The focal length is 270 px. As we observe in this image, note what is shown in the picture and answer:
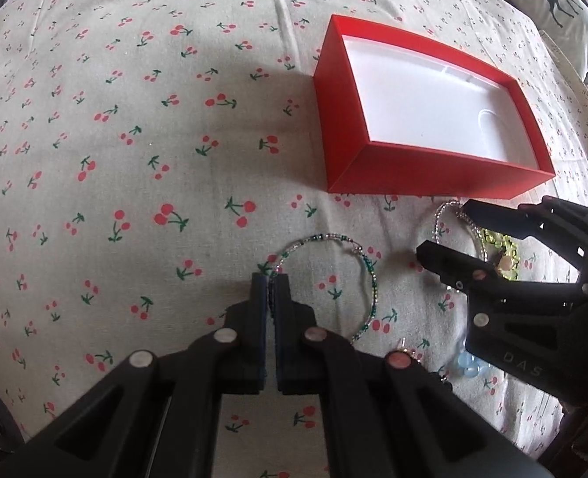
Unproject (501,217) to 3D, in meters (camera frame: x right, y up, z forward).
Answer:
(0.138, 0.010, 0.140)

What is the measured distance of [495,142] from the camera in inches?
5.80

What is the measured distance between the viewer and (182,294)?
0.119m

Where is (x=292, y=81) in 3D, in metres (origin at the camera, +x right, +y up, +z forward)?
(0.001, 0.104, 0.158)

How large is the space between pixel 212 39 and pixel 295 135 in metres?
0.103

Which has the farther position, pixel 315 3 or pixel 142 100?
pixel 315 3

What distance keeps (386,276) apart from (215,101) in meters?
0.143

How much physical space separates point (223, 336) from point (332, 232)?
3.32 inches

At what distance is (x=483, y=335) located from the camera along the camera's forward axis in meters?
0.083

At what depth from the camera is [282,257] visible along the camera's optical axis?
0.133 m

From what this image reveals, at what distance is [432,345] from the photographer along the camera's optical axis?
0.142m

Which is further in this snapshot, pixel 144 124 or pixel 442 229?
pixel 442 229

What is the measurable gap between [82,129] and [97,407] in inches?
6.47

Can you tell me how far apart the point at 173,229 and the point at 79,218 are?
59mm

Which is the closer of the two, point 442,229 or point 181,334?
point 181,334

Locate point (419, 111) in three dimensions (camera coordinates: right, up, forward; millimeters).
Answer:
(76, 73, 135)

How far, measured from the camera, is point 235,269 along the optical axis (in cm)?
12.7

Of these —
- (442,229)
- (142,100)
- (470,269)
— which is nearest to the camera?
(470,269)

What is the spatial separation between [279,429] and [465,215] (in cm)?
17.7

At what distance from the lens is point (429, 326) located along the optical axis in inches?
5.68

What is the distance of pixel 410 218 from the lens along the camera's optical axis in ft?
0.515

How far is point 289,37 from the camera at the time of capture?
164 mm

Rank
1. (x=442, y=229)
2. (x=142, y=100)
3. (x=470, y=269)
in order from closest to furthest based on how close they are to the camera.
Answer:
(x=470, y=269)
(x=142, y=100)
(x=442, y=229)
